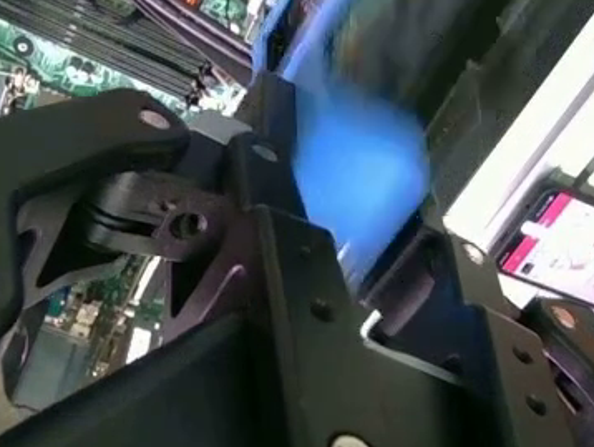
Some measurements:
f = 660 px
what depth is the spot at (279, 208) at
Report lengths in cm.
Seen from the camera, the spot at (279, 208) lies at a depth of 10.3 cm.
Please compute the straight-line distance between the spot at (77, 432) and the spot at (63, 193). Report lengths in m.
From the spot at (77, 432) to the spot at (63, 193) it is 0.037 m.
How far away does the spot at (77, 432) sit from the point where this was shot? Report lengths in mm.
From the viewpoint of this photo, the spot at (77, 432) is 62 mm away.
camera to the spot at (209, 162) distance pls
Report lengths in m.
Along the camera's viewing axis, the spot at (209, 162) is 0.111 m out.
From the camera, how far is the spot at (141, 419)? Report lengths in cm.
Along the camera's viewing axis, the spot at (141, 419) is 6.7 cm out.
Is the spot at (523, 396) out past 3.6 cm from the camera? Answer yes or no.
Yes.
